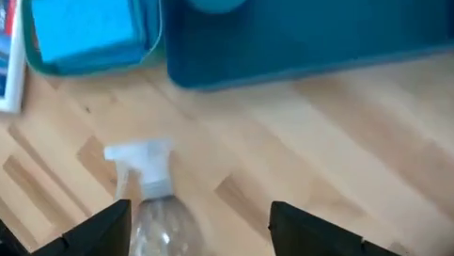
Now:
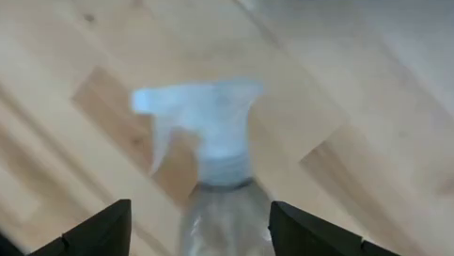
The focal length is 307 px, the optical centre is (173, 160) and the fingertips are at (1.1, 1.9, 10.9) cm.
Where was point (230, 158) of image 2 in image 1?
[158, 183]
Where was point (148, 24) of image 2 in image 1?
[119, 111]
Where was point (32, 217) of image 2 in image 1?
[47, 237]
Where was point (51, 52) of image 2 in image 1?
[65, 129]
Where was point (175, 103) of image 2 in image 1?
[126, 152]
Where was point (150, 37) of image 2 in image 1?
[120, 118]
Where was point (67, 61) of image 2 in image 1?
[74, 134]
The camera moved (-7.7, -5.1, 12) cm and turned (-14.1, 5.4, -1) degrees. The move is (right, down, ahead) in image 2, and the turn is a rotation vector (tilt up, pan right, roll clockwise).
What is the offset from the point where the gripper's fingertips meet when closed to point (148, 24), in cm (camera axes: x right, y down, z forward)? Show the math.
In image 1: (119, 111)
Lens distortion: small
Without the rotation = (119, 111) rotated by (14.1, -5.4, 1) degrees = (85, 25)
Shift in x = 85 - 148 = -63 px
Pixels from centre = 85 - 173 = -88 px
Depth = (focal length * move right - pixels from centre * move ahead) / shift = (307 * (-7.7) - (-88) * 12) / (-63) = (-2363.9 - (-1056)) / (-63) = -1307.9 / (-63) = 20.8 cm
Right of the camera = (x - centre x) * depth / focal length = (148 - 173) * 20.8 / 307 = -1.7 cm
Down from the camera = (y - centre y) * depth / focal length = (24 - 160) * 20.8 / 307 = -9.2 cm
Offset = (right, down, depth) - fingertips = (-1.7, -9.2, 20.8) - (1.1, 1.9, 10.9) = (-2.8, -11.1, 9.9) cm
If I closed now, would that point be between the fingertips? no
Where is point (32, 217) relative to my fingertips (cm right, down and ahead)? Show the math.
In image 1: (47, 237)
Lens distortion: small
Without the rotation = (47, 237) rotated by (14.1, -5.4, 1) degrees = (15, 159)
Shift in y = 159 - 217 = -58 px
Pixels from centre = 159 - 160 = -1 px
Depth = (focal length * move down - pixels from centre * move ahead) / shift = (307 * (-5.1) - (-1) * 12) / (-58) = (-1565.7 - (-12)) / (-58) = -1553.7 / (-58) = 26.8 cm
Right of the camera: about -12.5 cm
Down from the camera: about 5.1 cm
Offset = (right, down, depth) - fingertips = (-12.5, 5.1, 26.8) - (1.1, 1.9, 10.9) = (-13.6, 3.2, 15.9) cm
If I closed now, would that point be between the fingertips? no
